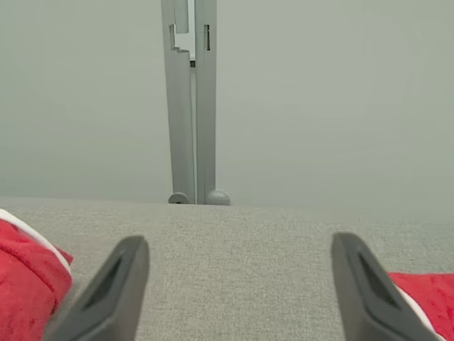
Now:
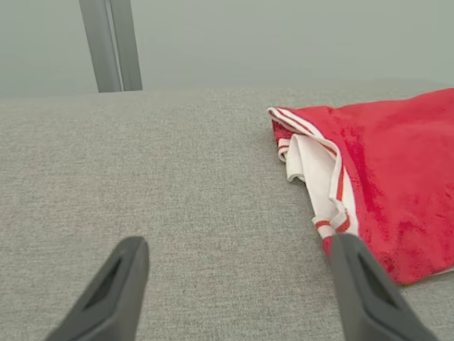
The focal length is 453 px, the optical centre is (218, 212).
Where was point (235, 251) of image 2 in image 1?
out of view
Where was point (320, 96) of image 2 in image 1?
[412, 242]
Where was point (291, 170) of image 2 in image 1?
out of view
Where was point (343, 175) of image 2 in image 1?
out of view
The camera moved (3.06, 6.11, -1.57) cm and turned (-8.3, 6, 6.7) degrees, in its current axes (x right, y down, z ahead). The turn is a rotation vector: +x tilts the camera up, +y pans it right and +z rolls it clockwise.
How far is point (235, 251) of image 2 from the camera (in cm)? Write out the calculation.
Match in image 1: out of view, so can't triangulate
Depth ≈ 24.9 cm
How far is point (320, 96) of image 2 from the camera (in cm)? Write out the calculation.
Match in image 1: (412, 242)
Lens distortion: small
With the camera's turn undone = (412, 242) rotated by (8.3, -6, -6.7) degrees = (357, 157)
Parallax in y = 157 − 96 = 61 px
Pixels from centre = 157 − 212 = -55 px
Depth = (focal length × move down − pixels from centre × move ahead) / parallax = (453 × 6.11 − (-55) × (-1.57)) / 61 = (2767.83 − 86.35) / 61 = 2681.48 / 61 = 44.0 cm
